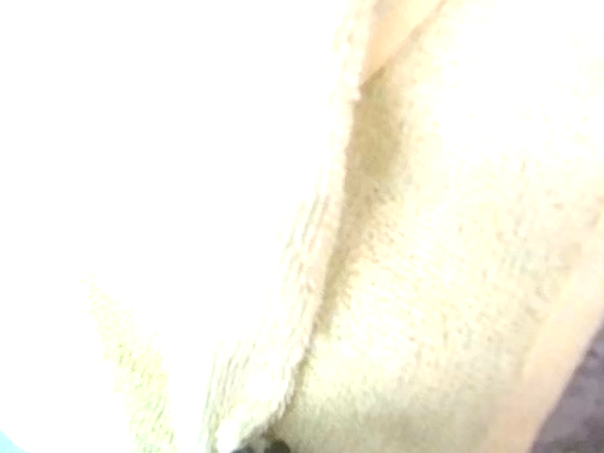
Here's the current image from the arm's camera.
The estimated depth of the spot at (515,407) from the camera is 8.5 cm.
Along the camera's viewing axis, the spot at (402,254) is 8.5 cm out.
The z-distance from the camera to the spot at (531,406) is 8.4 cm.
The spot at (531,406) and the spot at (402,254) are 3.0 cm apart.
